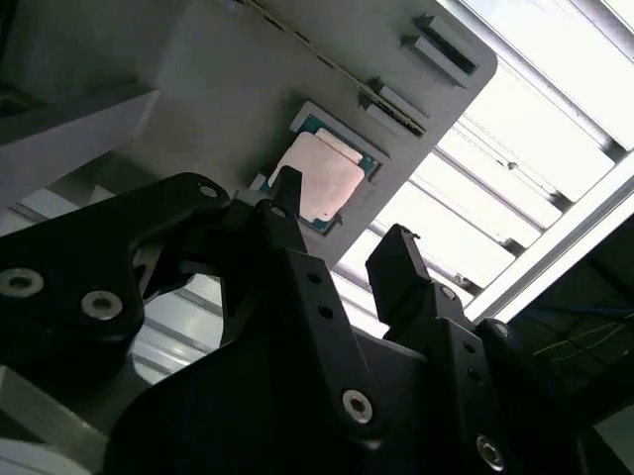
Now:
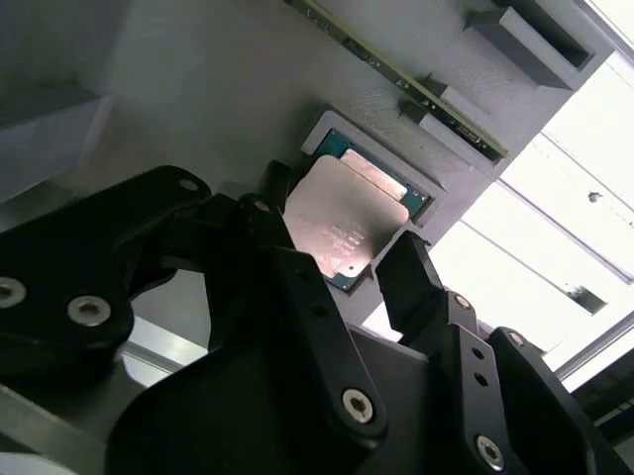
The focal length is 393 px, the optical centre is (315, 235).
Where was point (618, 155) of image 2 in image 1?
[521, 135]
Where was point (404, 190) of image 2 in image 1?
[361, 156]
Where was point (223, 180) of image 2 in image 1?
[235, 151]
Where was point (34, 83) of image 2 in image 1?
[107, 83]
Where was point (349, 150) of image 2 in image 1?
[321, 129]
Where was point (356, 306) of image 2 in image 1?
[330, 246]
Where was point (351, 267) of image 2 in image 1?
[325, 214]
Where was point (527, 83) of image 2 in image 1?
[446, 84]
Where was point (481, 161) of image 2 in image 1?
[410, 137]
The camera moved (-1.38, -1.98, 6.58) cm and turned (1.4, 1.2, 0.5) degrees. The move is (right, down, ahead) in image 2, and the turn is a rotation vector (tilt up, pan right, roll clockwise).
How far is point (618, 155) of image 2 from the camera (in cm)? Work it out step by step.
In image 1: (521, 135)
Lens distortion: small
With the camera's turn undone = (521, 135) rotated by (-1.4, -1.2, -0.5) degrees = (509, 144)
Parallax in x = 509 - 618 = -109 px
Pixels from centre = 509 - 315 = 194 px
Depth = (focal length * move right - pixels from centre * move ahead) / parallax = (393 * (-1.38) - 194 * 6.58) / (-109) = (-542.34 - 1276.52) / (-109) = -1818.86 / (-109) = 16.7 cm
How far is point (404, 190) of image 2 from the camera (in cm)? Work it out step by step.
In image 1: (361, 156)
Lens distortion: small
With the camera's turn undone = (361, 156) rotated by (-1.4, -1.2, -0.5) degrees = (352, 166)
Parallax in x = 352 - 404 = -52 px
Pixels from centre = 352 - 315 = 37 px
Depth = (focal length * move right - pixels from centre * move ahead) / parallax = (393 * (-1.38) - 37 * 6.58) / (-52) = (-542.34 - 243.46) / (-52) = -785.8 / (-52) = 15.1 cm
